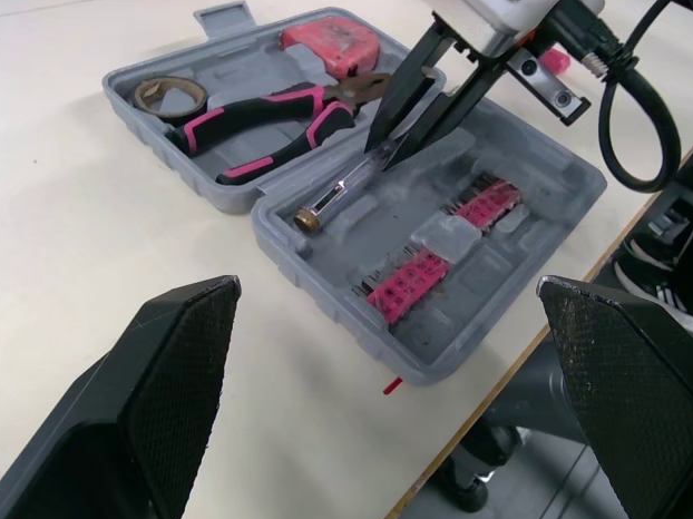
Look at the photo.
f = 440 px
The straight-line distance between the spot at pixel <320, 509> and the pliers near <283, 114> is 0.215 m.
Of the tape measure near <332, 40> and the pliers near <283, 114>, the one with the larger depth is the tape measure.
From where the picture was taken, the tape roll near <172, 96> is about 0.266 m away.
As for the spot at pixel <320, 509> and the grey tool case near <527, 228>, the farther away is the grey tool case near <527, 228>.
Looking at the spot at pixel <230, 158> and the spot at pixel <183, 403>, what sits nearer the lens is the spot at pixel <183, 403>.
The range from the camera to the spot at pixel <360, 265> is 0.222 m.
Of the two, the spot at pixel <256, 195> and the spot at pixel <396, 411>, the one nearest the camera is the spot at pixel <396, 411>.
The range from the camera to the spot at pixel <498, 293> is 0.211 m.
